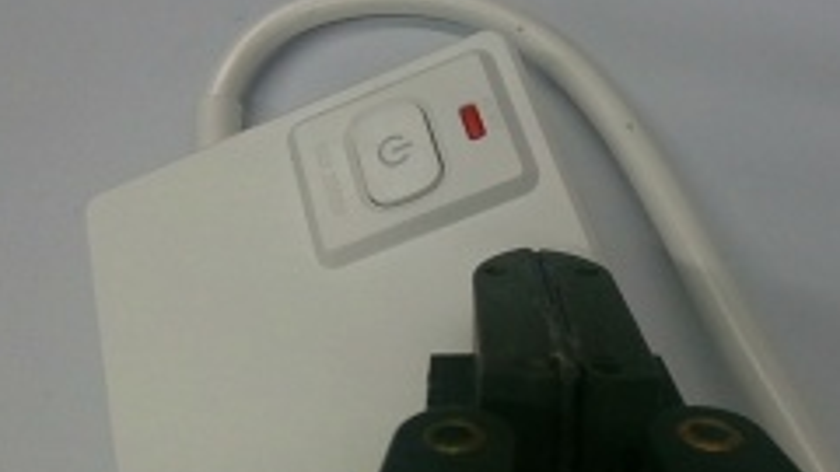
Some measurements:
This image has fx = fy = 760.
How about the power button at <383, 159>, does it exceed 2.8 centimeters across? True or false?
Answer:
False.
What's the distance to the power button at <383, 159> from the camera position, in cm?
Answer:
12.5 centimeters.
